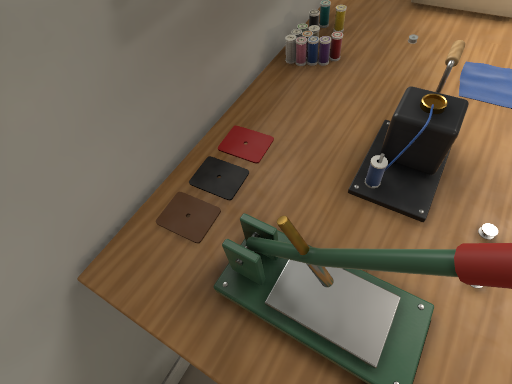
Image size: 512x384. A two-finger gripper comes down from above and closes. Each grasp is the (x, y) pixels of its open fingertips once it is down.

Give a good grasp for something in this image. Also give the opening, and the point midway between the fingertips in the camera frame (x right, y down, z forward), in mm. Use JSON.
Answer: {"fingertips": [[471, 232], [501, 232]], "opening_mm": 41, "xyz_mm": [332, 58, 453]}

